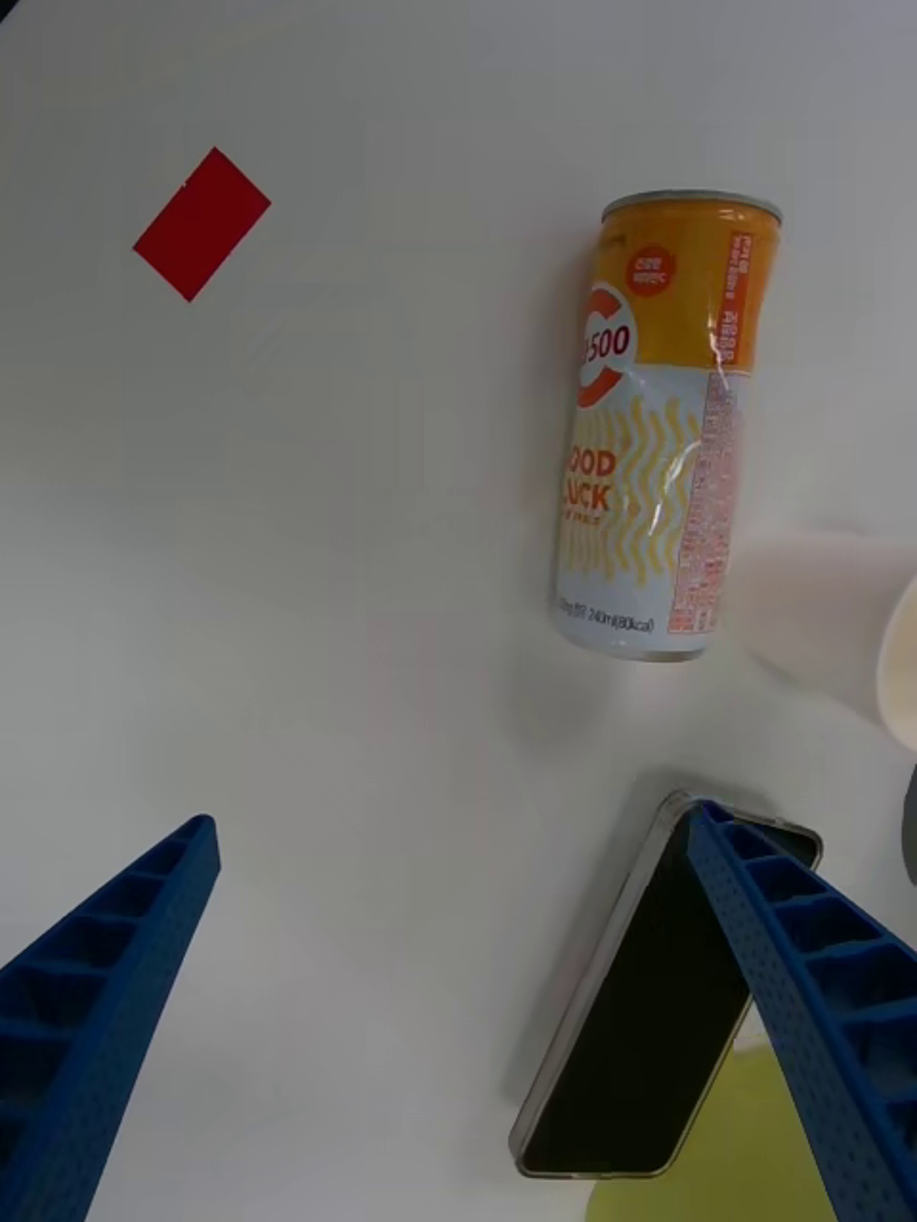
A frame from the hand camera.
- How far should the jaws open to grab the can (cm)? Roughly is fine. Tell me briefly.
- Looks like 5 centimetres.
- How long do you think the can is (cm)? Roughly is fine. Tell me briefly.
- close to 13 centimetres
